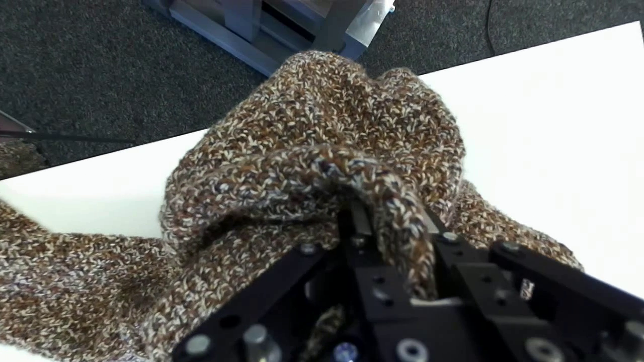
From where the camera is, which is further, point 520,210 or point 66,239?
point 520,210

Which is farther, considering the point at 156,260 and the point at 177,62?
the point at 177,62

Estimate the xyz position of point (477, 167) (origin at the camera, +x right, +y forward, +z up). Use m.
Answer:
(0.167, 0.357, 0.013)

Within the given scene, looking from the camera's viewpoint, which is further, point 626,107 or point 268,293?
point 626,107

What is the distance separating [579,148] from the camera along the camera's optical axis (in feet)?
1.26

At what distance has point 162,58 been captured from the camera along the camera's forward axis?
99.2cm

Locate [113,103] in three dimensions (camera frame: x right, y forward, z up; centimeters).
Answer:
(-57.2, 96.9, 21.6)

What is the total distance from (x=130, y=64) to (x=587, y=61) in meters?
1.04

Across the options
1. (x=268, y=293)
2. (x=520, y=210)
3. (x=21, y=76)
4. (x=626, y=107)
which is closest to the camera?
(x=268, y=293)

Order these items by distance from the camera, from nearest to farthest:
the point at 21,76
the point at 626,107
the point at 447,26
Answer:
the point at 626,107 < the point at 21,76 < the point at 447,26

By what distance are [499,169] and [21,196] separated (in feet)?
1.45

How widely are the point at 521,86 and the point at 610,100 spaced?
117 millimetres

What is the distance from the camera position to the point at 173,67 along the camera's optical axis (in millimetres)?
999

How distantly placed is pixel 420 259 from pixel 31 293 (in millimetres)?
301

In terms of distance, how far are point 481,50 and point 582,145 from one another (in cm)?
94.9

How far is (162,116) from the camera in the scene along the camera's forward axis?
0.99 m

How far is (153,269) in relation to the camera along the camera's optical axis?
28.2cm

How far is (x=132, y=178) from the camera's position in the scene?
29.7cm

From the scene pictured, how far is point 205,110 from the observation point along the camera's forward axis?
1.02 metres

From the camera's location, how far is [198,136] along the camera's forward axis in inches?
12.14

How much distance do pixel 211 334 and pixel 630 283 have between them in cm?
50.7

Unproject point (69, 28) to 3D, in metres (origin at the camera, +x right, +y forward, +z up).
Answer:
(-0.677, 0.945, 0.418)

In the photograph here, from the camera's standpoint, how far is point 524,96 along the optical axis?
37.2 cm
